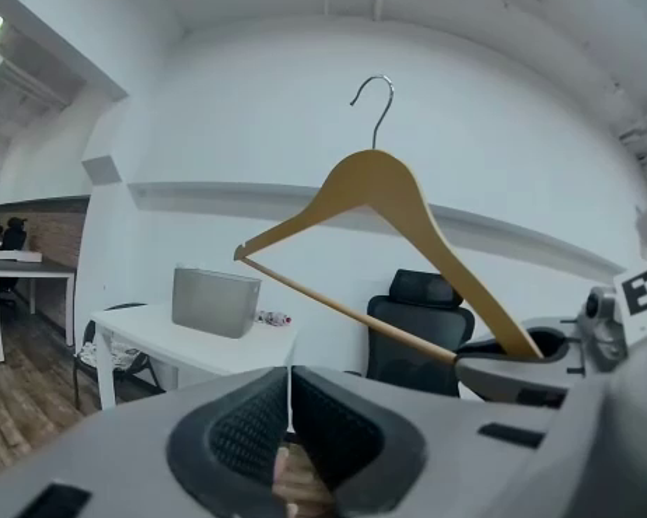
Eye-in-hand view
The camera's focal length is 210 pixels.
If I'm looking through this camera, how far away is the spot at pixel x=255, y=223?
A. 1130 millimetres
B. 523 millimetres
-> A
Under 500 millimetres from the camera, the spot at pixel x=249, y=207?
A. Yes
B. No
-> B
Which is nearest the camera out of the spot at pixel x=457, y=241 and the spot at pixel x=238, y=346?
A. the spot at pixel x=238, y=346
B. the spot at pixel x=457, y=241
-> A
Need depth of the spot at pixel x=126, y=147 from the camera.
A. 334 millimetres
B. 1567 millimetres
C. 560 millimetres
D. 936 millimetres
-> D
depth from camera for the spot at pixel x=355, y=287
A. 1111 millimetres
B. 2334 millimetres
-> A
